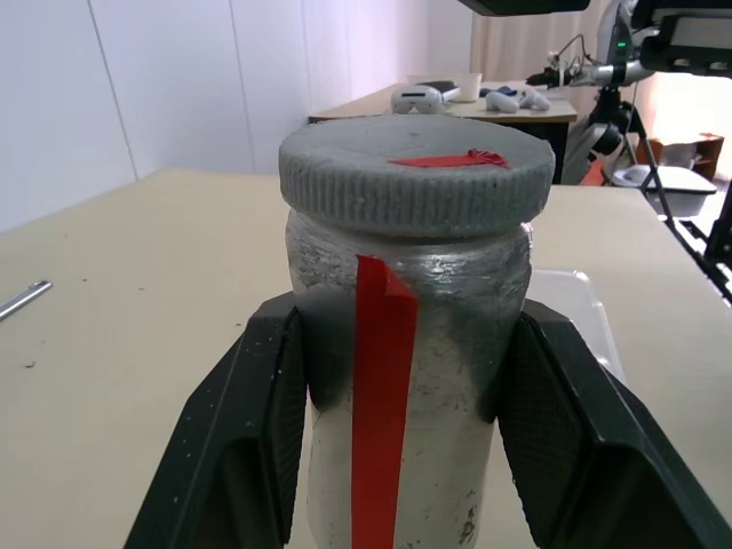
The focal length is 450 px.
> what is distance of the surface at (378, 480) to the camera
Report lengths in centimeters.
I'd estimate 8.0 cm.
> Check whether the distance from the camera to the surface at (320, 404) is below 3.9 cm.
No
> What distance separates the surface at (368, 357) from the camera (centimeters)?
Maybe 6.9 cm.
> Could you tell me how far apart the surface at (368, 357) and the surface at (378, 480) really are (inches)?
Best guess: 1.0 in.
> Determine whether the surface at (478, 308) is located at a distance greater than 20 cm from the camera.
No
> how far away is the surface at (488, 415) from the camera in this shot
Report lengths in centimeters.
Its depth is about 8.3 cm.
